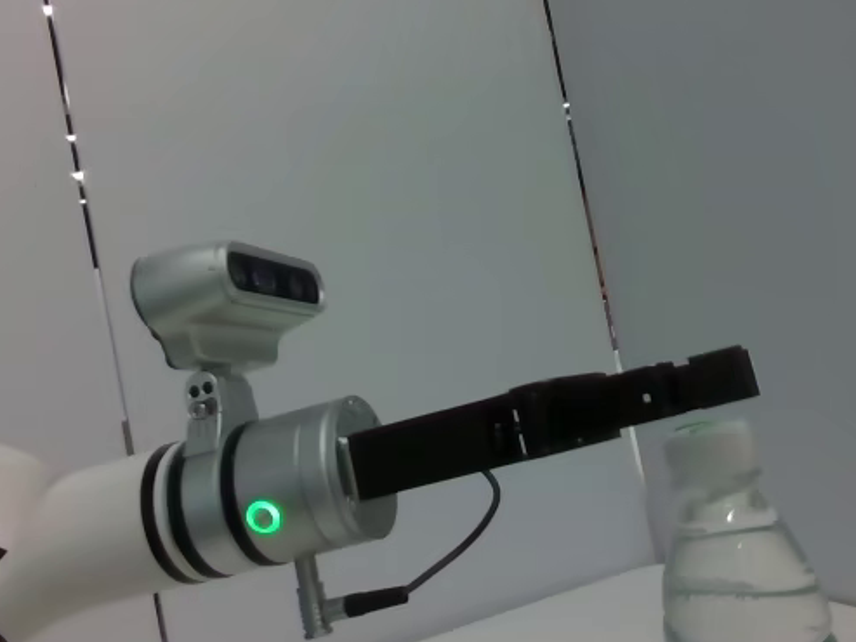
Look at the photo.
If you cropped rows off the top of the photo one at a time, which of the cap located at x=707, y=452 or the bottle located at x=749, y=618 would disappear first?
A. the bottle
B. the cap
B.

Taking image rows numbered from the bottom, is the row of the bottle located at x=749, y=618 minus the row of the cap located at x=707, y=452 negative or positive?
A. positive
B. negative
B.

